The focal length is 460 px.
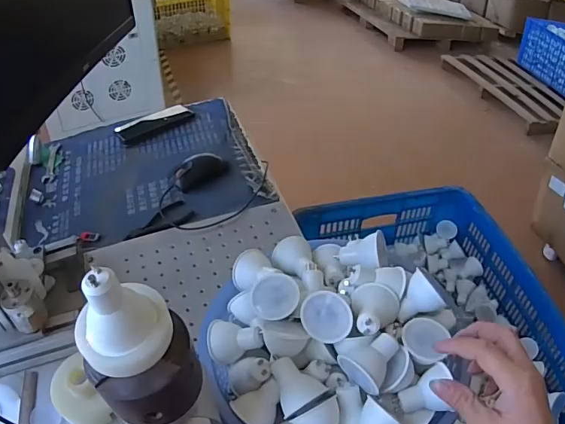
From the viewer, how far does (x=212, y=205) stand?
78.9 centimetres

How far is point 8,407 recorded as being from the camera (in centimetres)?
48.7

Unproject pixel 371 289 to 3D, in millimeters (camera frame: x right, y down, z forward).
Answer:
(86, 74, 437)

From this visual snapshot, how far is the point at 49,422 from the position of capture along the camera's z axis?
480 millimetres

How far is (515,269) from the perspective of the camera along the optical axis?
880 millimetres

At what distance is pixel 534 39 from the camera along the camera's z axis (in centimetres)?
347.2

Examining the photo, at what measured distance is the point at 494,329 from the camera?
346 millimetres

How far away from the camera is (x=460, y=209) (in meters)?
1.02

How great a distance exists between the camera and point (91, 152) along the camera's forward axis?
3.148ft

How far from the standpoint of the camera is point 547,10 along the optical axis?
15.769 feet
